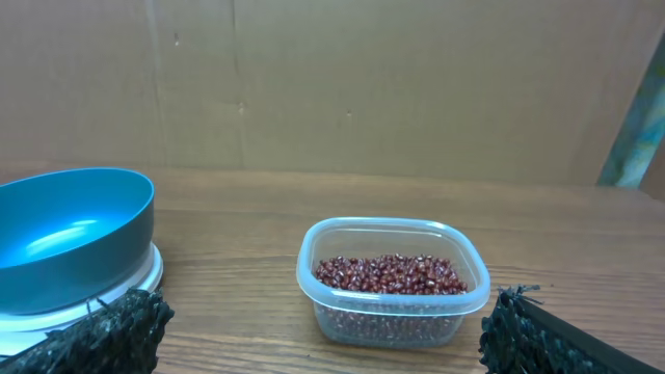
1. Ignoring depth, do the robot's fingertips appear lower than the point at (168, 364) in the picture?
no
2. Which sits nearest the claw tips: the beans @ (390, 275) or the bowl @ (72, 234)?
the beans
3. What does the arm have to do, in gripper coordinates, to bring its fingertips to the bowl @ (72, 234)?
left by 27.8 cm, down by 12.5 cm, forward by 23.0 cm
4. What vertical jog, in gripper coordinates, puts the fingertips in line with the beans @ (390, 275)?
down by 13.2 cm
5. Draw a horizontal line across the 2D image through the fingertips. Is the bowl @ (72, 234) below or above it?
above
